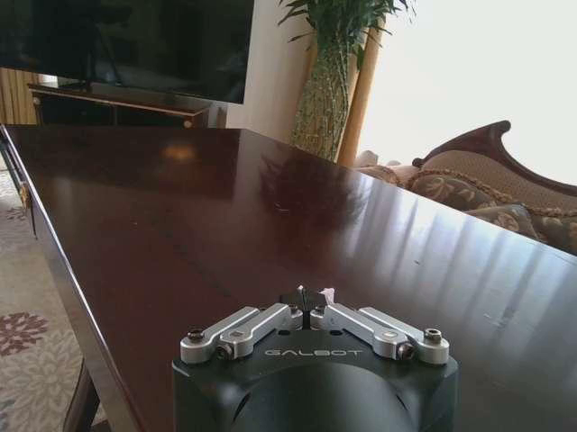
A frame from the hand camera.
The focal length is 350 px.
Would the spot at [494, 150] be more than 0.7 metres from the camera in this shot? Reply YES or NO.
YES

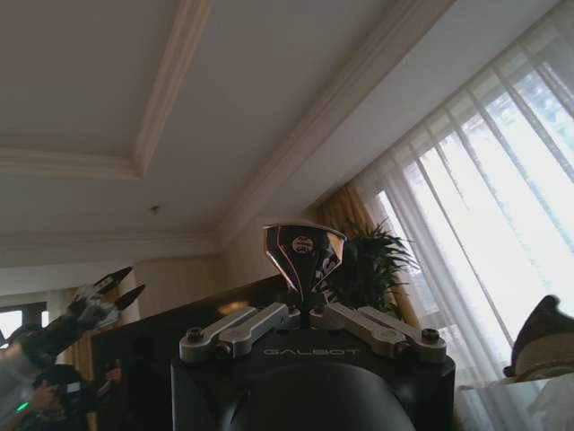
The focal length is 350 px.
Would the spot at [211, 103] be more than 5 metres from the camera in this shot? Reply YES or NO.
NO

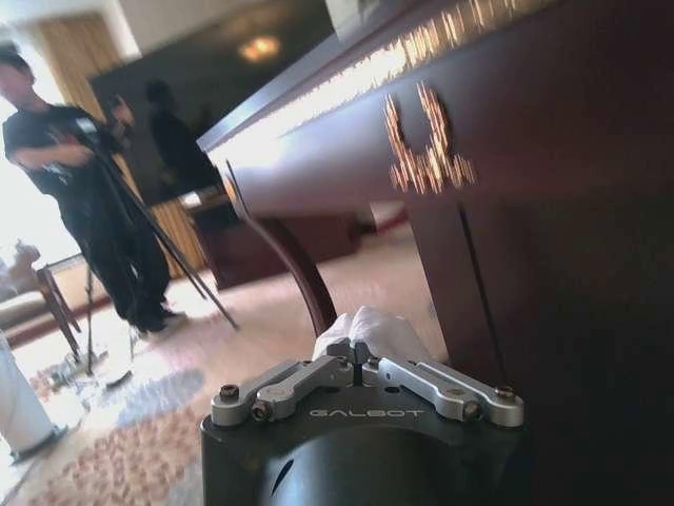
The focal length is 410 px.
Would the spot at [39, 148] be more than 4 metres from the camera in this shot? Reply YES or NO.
NO

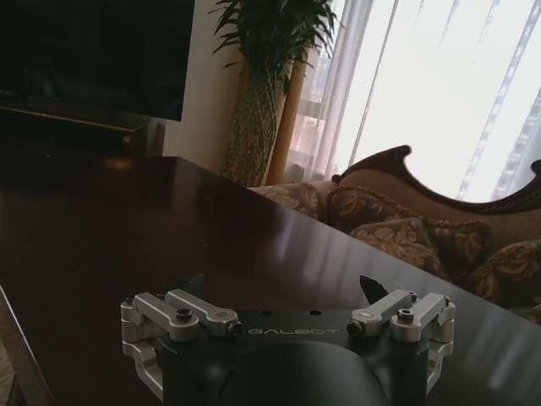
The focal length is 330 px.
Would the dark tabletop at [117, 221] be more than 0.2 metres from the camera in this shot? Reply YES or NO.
YES

